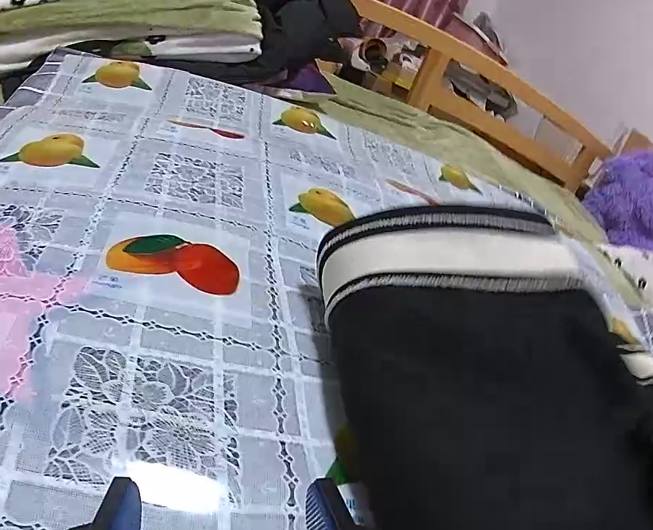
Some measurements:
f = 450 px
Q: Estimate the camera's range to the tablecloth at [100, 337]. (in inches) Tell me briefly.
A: The distance between the lens and the tablecloth at [100, 337] is 7.6in.
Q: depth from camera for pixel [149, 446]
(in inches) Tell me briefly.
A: Seen from the camera, pixel [149, 446] lies at a depth of 6.1in.
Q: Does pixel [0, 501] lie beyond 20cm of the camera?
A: no
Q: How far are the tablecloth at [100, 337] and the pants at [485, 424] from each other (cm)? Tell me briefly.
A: The tablecloth at [100, 337] and the pants at [485, 424] are 18.8cm apart.
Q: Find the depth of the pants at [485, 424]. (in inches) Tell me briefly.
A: The depth of the pants at [485, 424] is 7.5in.
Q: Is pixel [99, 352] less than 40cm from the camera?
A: yes
